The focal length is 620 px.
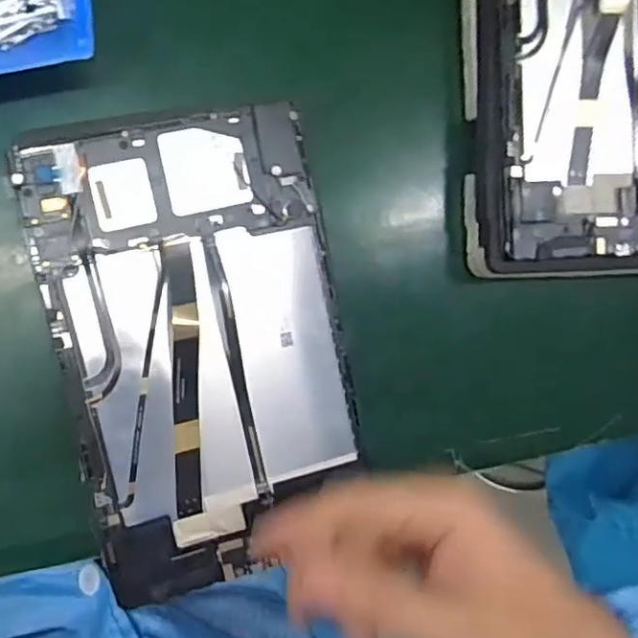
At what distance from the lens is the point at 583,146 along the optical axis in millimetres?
396

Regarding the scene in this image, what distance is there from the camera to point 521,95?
38.1 centimetres

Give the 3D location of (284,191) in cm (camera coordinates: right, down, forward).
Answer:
(-2.2, -6.6, 32.9)

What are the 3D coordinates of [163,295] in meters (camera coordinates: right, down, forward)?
(-0.082, -0.012, 0.305)

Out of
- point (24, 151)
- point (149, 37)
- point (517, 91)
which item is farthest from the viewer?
point (517, 91)

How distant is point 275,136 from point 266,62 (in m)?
0.053

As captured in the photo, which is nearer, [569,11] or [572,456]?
[569,11]

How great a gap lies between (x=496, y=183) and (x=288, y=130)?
12.6 centimetres

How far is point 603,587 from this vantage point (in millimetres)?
909

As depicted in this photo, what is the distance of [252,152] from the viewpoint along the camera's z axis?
32.5 cm

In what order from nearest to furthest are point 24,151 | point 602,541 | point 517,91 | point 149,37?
point 24,151 < point 149,37 < point 517,91 < point 602,541

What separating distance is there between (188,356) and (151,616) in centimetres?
17.0

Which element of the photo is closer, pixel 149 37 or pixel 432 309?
pixel 149 37

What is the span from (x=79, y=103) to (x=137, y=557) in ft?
0.811

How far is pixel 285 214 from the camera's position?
32.9 cm

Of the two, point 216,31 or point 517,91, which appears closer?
point 216,31

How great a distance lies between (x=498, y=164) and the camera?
379mm

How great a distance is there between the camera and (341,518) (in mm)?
284

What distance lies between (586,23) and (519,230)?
125mm

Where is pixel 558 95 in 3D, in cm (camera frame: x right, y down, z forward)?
(12.8, -12.6, 39.2)

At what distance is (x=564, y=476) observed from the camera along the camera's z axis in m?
0.930

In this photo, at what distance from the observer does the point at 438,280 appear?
0.402 m

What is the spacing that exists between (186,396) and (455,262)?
188 mm
